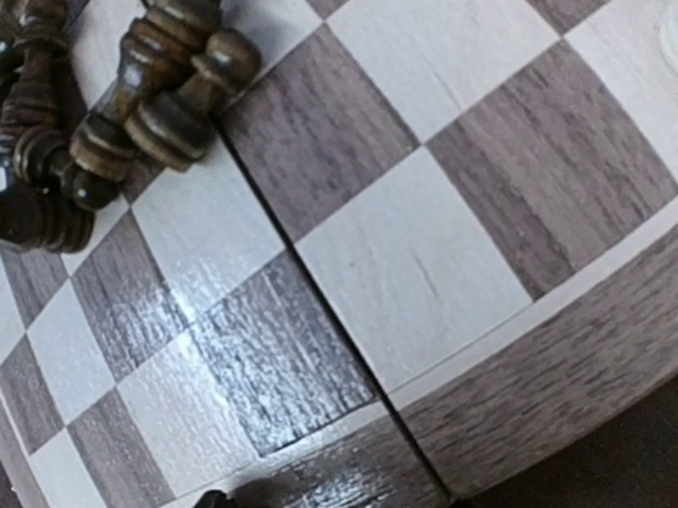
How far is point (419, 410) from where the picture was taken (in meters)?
0.082

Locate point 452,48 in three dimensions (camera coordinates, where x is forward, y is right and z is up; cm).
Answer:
(7.9, 2.0, 3.6)

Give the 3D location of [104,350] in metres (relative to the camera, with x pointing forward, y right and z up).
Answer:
(0.112, -0.059, -0.025)

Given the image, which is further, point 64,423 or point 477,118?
point 64,423

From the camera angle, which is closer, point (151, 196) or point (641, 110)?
point (641, 110)

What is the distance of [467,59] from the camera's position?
0.078 m

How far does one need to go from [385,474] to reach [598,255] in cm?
5.4

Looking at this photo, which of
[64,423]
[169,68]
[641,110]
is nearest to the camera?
[641,110]

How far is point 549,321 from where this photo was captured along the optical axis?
0.073 meters

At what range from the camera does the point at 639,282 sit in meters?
0.068

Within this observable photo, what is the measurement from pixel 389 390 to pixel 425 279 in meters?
0.020

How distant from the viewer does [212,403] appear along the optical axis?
99 mm

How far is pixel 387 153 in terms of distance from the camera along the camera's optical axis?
8.4 centimetres

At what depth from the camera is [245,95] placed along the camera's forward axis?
0.095m

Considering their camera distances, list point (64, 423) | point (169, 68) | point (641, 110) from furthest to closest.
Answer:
point (64, 423)
point (169, 68)
point (641, 110)

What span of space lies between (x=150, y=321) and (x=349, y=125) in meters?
0.062

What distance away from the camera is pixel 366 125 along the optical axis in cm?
8.6

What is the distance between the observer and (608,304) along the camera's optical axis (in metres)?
0.070

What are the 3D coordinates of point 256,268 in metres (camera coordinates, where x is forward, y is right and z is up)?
(0.095, -0.016, -0.003)

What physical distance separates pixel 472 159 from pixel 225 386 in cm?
6.6

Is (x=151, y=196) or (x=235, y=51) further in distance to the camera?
(x=151, y=196)

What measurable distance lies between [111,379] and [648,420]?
125 mm
